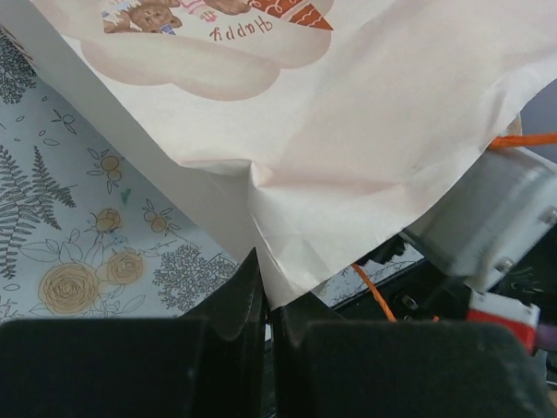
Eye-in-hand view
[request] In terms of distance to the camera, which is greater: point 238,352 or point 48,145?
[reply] point 48,145
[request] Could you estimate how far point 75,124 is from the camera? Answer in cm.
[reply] about 26 cm
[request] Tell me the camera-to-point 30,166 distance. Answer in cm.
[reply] about 25 cm
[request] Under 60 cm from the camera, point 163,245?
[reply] yes
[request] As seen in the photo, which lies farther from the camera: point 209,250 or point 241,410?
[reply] point 209,250
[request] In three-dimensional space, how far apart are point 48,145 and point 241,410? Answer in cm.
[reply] about 26 cm
